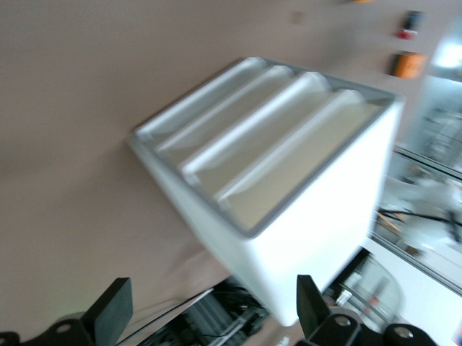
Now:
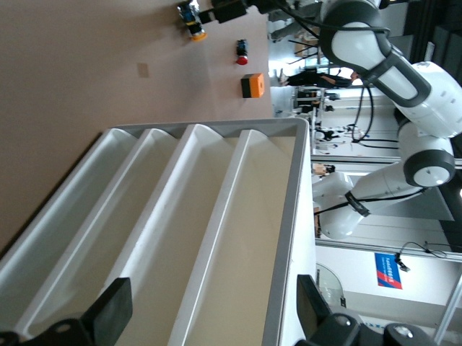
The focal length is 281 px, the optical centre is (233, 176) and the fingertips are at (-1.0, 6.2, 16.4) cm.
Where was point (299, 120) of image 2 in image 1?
[393, 95]
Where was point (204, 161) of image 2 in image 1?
[305, 103]
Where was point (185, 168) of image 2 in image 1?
[288, 101]
